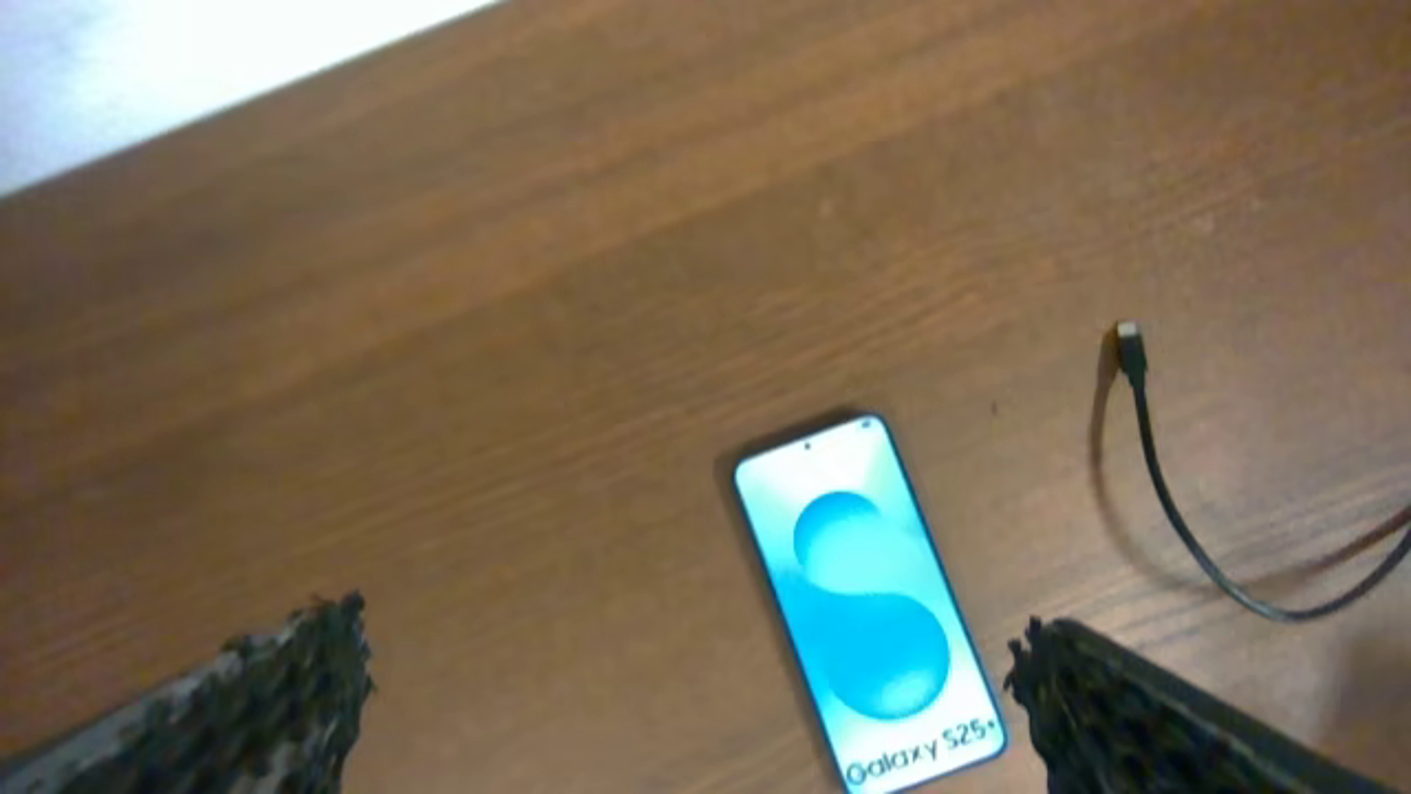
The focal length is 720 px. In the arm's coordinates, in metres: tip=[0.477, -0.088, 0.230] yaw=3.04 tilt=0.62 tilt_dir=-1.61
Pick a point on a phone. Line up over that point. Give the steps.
Phone: pixel (885, 649)
Going straight down, the gripper lands at: (725, 554)
Gap right in the image ≈ 0.071 m
Gap up in the image ≈ -0.039 m
Image right, in the arm's axes = (cos(yaw), sin(yaw)) = (cos(3.04), sin(3.04)) = (-0.995, 0.101)
Image up, in the arm's axes = (-sin(yaw), cos(yaw)) = (-0.101, -0.995)
Move = gap right · image right + gap up · image up = 0.071 · (-0.995, 0.101) + (-0.039) · (-0.101, -0.995) = (-0.067, 0.046) m
Target = tip + move = (0.477, -0.088) + (-0.067, 0.046) = (0.410, -0.042) m
Length of the move = √((-0.067)² + 0.046²) = 0.081 m
Lined up already (within 0.02 m)? 0.081 ≥ 0.02, so no
